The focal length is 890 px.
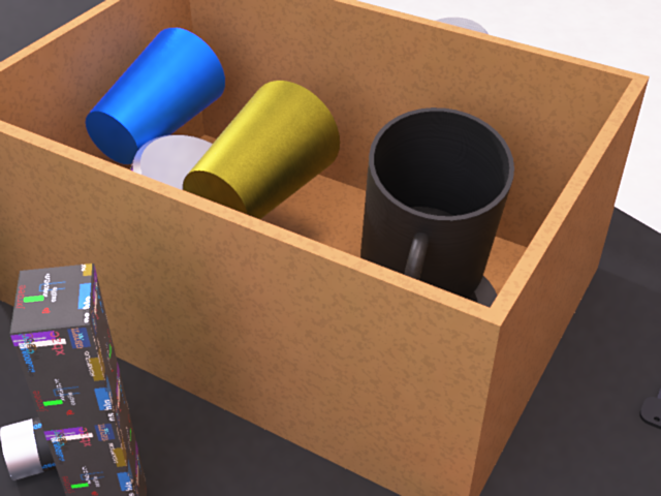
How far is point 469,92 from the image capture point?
0.648 meters

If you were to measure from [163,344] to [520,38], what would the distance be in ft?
6.515

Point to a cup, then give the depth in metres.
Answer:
(266, 151), 0.583 metres

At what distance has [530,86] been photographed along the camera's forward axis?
2.033 feet

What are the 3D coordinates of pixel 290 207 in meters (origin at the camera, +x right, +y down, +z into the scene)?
(-0.033, -0.034, 0.744)

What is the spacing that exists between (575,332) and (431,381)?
21.9 centimetres

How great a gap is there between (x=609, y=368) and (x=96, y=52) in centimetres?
43.5

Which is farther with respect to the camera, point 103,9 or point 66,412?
point 103,9

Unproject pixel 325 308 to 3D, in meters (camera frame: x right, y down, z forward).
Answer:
(-0.002, 0.032, 0.470)

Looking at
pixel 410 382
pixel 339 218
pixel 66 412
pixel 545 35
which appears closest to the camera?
pixel 66 412

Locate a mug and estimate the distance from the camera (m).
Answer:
(437,182), 0.644 m

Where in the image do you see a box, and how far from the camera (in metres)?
(76, 380), 0.413 metres

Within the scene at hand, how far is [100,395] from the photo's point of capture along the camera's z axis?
422mm

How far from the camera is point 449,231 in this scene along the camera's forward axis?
0.544 meters

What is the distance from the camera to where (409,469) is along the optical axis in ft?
1.700

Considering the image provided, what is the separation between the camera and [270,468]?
1.815 ft

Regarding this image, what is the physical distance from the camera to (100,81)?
67.3 cm

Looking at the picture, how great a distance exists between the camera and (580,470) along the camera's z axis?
552mm

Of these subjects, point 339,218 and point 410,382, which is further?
point 339,218

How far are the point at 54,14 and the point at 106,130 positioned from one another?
44.1 centimetres
